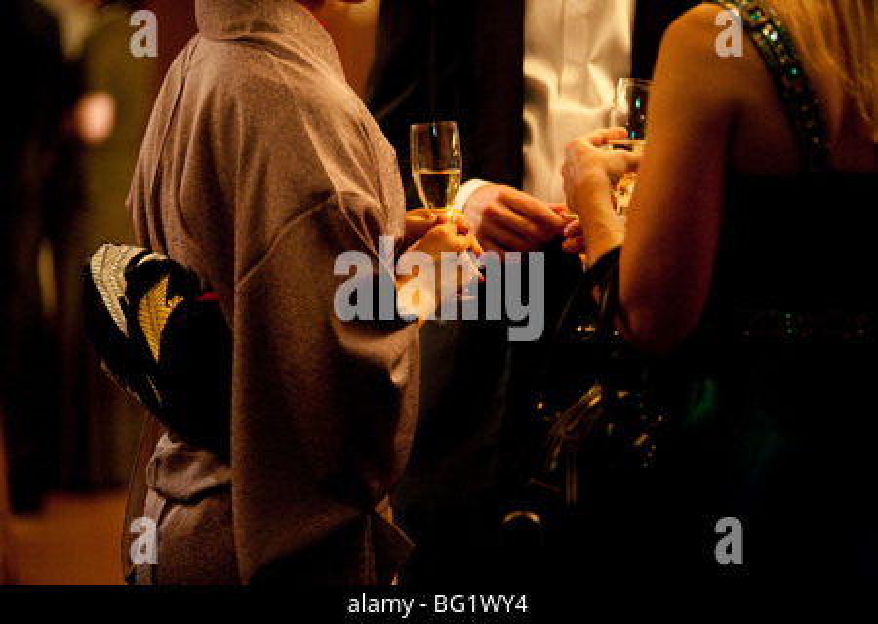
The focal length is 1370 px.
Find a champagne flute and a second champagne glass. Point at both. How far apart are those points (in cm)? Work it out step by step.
Champagne flute: pixel (438, 166), depth ≈ 144.1 cm
Second champagne glass: pixel (635, 127), depth ≈ 143.2 cm
Offset across the image ≈ 21.0 cm
Depth offset = 144.1 - 143.2 = 0.9 cm
Total distance = √(offset across the image² + depth offset²) = √(21.0² + 0.9²) = 21.0 cm
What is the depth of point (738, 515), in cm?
123.3
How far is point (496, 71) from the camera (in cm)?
176.2
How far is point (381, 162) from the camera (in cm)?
130.1
